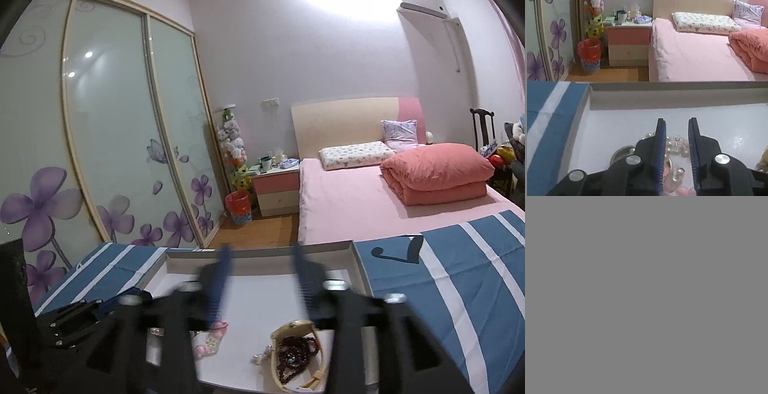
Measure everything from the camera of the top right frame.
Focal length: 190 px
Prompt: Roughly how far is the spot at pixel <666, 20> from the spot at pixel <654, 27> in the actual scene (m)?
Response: Around 0.23 m.

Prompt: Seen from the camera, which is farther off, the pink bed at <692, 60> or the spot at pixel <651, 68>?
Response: It's the spot at pixel <651, 68>.

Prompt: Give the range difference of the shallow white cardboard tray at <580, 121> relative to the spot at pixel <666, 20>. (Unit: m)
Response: Approximately -1.64 m.

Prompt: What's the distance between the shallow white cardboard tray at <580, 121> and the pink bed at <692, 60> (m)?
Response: I'd say 1.02 m.

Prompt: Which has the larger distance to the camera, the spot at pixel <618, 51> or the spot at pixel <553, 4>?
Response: The spot at pixel <618, 51>, it's more distant.

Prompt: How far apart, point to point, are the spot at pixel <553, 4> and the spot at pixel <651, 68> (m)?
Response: Best guess: 1.04 m.

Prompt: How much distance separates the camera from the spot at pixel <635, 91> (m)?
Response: Its depth is about 0.28 m.

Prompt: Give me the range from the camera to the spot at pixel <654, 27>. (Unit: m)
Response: Around 1.73 m.

